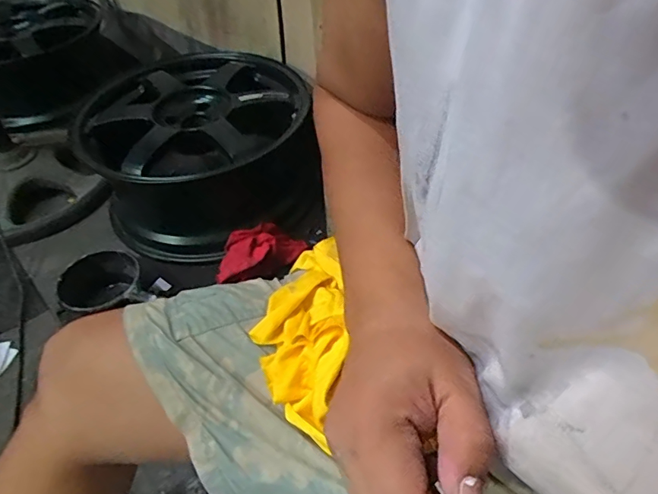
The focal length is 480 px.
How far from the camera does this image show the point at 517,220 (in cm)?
18.2

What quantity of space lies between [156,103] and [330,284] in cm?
72.9

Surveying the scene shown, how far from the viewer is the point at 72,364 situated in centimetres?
39.2

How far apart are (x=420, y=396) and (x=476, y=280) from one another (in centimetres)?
6.4

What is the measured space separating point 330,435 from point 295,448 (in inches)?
4.75

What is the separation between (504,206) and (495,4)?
7.1 centimetres

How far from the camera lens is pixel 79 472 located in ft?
1.33

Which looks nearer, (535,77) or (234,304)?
(535,77)

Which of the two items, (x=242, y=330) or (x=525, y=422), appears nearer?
(x=525, y=422)

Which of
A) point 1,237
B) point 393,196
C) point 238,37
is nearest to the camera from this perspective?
point 393,196

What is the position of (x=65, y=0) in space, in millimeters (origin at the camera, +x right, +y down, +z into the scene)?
(-772, -723, 1397)

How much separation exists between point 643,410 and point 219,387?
280 mm

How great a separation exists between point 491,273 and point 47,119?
1.40m

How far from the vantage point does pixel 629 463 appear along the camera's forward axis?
0.18 meters

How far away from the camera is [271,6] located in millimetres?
1058

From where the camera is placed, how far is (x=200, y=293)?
1.420 feet

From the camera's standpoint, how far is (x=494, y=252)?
0.19 meters

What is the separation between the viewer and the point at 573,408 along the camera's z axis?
202 millimetres

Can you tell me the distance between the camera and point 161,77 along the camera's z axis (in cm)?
103.8

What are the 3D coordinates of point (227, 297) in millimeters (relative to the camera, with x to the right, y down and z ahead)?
(-91, 45, 426)

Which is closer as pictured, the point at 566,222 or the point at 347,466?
the point at 566,222

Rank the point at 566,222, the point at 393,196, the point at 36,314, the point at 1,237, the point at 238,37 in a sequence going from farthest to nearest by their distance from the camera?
the point at 238,37, the point at 1,237, the point at 36,314, the point at 393,196, the point at 566,222

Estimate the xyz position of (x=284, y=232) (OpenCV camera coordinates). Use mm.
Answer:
(-93, -29, 998)
